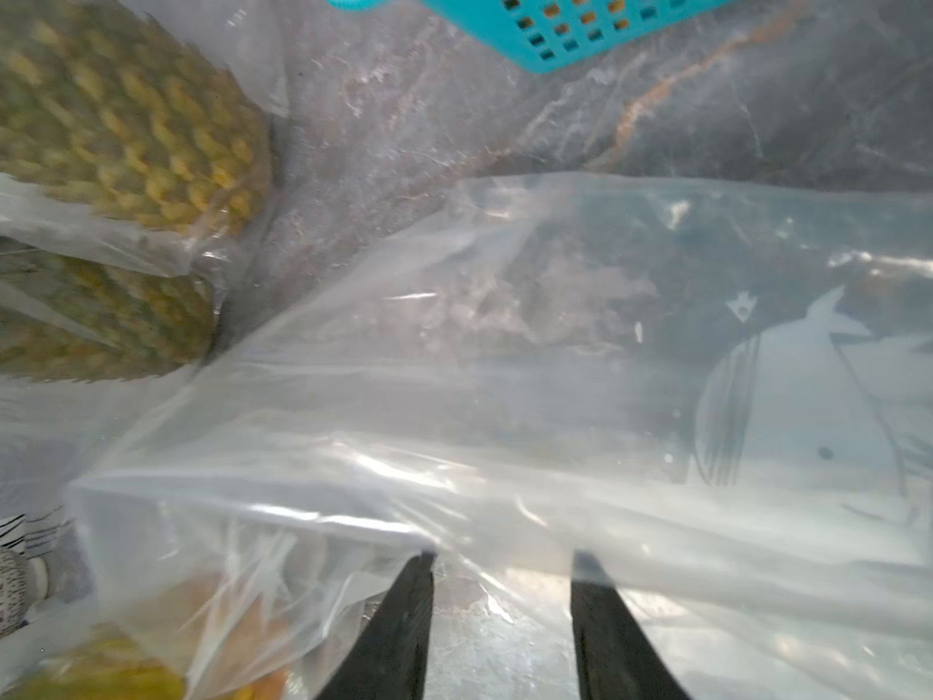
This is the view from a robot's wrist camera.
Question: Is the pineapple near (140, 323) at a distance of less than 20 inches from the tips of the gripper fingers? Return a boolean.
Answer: True

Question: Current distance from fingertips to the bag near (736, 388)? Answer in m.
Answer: It measures 0.119 meters.

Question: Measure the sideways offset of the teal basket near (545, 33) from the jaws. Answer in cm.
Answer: Just about 1.6 centimeters to the right.

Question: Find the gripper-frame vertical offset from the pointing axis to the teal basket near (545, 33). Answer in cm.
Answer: The gripper should go 12.4 centimeters up.

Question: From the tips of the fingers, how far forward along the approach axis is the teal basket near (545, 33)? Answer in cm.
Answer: Approximately 13.4 centimeters.

